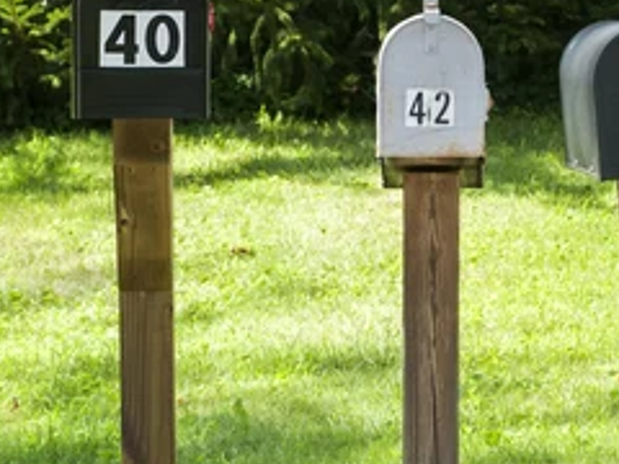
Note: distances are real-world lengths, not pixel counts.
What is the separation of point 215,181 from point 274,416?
27.7 feet

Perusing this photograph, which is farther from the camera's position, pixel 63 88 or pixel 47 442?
pixel 63 88

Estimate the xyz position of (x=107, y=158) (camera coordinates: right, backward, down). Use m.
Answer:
(-1.12, -24.63, -0.41)

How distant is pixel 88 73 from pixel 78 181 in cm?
1415

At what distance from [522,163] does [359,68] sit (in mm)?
4046

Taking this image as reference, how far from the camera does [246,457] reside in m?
13.8

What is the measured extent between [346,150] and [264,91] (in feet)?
6.28

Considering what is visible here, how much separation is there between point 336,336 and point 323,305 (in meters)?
1.08

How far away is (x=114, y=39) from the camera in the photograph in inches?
365

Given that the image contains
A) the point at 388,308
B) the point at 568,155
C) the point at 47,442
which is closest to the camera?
the point at 568,155

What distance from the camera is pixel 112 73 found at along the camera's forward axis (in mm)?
9281

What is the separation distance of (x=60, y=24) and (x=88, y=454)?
1260 centimetres

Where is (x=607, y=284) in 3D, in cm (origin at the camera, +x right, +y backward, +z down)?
(123, -1845, 22)

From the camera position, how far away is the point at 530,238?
20194 millimetres

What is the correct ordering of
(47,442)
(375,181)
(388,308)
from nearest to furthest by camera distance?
(47,442)
(388,308)
(375,181)

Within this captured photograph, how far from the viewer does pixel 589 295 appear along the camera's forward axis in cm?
1810

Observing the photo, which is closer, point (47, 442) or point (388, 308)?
point (47, 442)

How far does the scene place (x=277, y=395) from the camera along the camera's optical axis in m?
15.5

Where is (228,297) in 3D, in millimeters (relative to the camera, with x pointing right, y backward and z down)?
(-338, -18547, 273)

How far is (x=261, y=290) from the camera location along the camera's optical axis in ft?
61.6

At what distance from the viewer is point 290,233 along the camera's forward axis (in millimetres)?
20778

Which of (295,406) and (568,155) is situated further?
(295,406)

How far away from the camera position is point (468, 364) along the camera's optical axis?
1611 cm
